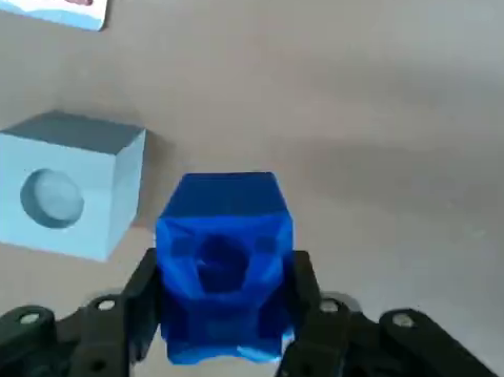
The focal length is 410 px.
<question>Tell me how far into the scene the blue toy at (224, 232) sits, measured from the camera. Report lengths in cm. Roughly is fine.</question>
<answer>around 14 centimeters</answer>
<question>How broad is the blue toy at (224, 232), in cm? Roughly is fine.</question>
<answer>around 4 centimeters</answer>
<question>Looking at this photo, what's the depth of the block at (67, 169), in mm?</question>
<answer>around 299 millimeters</answer>
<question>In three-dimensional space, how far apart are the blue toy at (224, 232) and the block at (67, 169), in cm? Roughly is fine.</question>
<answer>around 21 centimeters</answer>
